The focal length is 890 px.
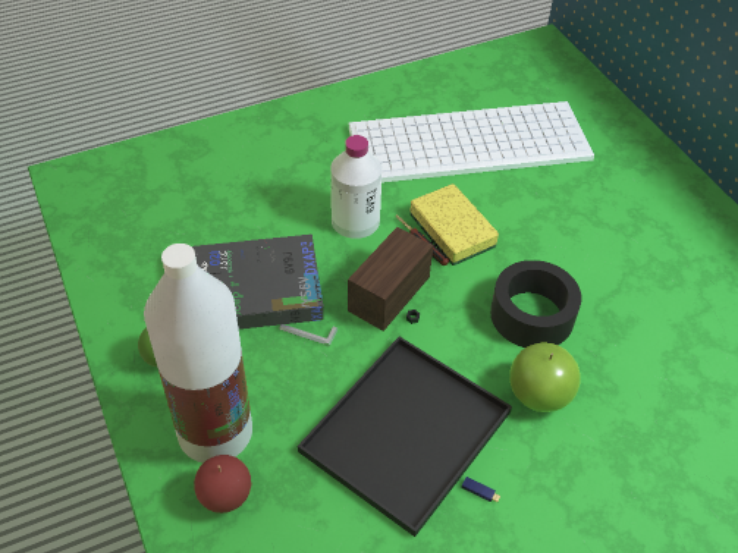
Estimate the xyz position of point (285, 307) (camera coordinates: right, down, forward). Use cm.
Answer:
(-10.6, 3.9, 112.5)

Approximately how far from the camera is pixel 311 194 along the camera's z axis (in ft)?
4.254

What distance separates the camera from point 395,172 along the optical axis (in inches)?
51.58

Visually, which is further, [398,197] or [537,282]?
[398,197]

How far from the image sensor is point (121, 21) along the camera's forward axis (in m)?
2.729

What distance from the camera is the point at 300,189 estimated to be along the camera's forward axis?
4.271 feet

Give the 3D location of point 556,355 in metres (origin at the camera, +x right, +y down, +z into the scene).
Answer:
(0.217, 0.092, 1.031)

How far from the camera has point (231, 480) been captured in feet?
3.092

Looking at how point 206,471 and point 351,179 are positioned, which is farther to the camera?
point 351,179

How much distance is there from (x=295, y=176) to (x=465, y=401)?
0.449 m

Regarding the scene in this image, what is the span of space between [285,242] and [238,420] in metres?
0.301

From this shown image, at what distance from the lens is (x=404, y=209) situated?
1.281 metres

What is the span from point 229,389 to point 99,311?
12.45 inches

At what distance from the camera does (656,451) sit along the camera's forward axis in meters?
1.039

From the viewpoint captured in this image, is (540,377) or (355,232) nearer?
(540,377)

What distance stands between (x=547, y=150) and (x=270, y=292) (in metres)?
0.496

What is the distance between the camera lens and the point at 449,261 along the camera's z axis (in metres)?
1.215
